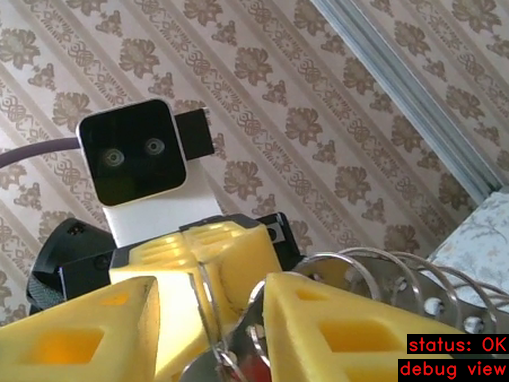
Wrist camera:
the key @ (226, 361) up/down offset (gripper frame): down: 2 centimeters
